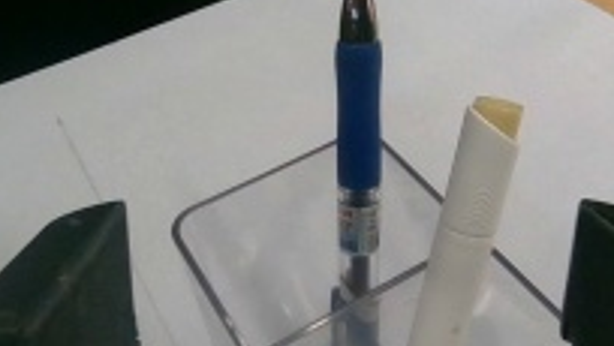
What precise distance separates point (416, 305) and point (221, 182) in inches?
6.76

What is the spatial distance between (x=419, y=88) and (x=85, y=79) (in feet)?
0.62

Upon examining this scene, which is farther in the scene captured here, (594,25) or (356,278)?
(594,25)

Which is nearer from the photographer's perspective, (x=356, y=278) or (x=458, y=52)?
(x=356, y=278)

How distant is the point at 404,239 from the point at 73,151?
0.22m

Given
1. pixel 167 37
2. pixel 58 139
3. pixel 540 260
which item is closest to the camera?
pixel 540 260

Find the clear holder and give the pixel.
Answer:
(257, 239)

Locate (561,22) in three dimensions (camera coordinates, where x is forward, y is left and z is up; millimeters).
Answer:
(380, -145, 85)

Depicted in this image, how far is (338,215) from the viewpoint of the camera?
0.596ft

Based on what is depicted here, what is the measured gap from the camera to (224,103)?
1.158ft

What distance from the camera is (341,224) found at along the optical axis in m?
0.18

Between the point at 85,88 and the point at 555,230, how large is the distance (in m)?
0.26

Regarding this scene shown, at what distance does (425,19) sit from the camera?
1.287 ft

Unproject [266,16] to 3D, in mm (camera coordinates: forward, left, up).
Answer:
(409, 25, 96)

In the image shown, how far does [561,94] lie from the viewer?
0.34 metres

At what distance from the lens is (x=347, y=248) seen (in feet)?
0.60

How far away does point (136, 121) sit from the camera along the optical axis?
0.35 meters

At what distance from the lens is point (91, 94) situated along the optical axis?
14.47 inches
